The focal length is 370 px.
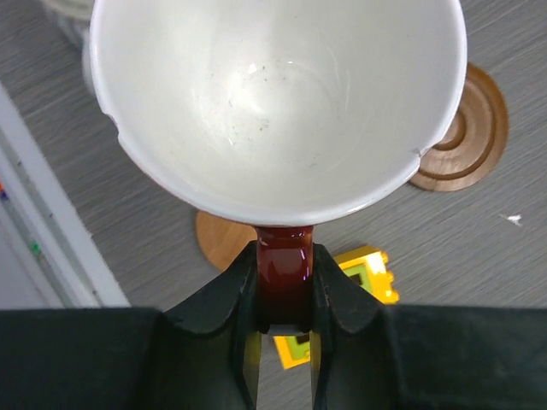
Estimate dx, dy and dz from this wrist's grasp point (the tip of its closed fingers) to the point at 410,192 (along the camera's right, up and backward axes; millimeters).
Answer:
(112, 29, -158)

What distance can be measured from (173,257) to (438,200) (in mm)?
227

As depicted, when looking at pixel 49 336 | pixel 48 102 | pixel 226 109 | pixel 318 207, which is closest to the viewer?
pixel 49 336

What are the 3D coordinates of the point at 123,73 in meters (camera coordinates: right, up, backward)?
(-0.045, 0.040, -0.113)

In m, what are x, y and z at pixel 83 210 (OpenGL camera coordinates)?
(-0.151, -0.004, -0.299)

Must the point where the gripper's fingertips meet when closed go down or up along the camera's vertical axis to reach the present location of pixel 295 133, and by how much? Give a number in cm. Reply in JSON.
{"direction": "up", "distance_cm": 4.8}

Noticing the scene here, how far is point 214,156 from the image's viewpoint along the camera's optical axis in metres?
0.138

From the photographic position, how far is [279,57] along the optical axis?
5.96 inches

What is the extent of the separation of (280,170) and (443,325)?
119 mm

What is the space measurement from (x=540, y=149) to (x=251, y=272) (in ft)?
1.039

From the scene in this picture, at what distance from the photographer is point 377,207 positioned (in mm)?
307

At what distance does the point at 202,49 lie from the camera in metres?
0.141

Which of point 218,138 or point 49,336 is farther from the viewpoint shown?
point 218,138

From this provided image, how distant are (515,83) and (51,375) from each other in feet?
1.230

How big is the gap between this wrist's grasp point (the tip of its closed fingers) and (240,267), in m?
0.037

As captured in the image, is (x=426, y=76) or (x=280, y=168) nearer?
(x=426, y=76)

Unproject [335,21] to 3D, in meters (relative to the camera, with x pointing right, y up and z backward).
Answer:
(0.024, 0.070, -0.140)

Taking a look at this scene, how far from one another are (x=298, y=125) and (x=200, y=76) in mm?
43

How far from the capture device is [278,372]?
31.0cm

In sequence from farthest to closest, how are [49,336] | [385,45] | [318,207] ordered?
[385,45], [318,207], [49,336]

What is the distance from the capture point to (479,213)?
31.0 centimetres

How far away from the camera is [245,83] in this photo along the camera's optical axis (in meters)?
0.152

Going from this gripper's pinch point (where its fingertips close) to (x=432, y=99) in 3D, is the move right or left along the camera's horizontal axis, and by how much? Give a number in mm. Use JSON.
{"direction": "right", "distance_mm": 43}

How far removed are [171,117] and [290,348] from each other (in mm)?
210

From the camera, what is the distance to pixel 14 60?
0.292 metres

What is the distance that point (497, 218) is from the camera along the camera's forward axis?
0.310 meters

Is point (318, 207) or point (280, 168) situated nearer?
point (318, 207)
